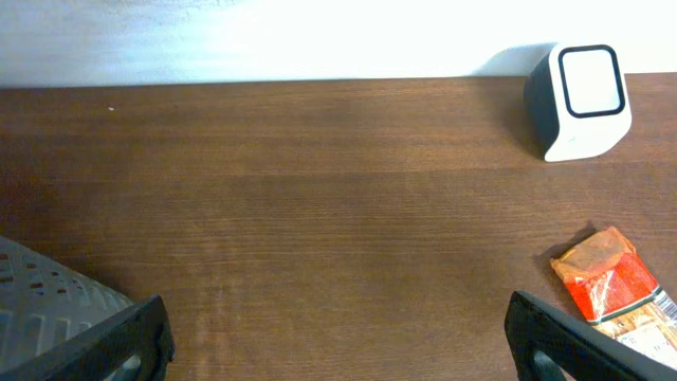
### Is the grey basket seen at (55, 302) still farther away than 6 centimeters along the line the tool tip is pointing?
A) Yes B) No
A) Yes

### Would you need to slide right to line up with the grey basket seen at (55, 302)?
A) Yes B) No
B) No

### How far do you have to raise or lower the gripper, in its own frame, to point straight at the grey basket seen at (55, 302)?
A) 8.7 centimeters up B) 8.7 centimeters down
B) 8.7 centimeters down

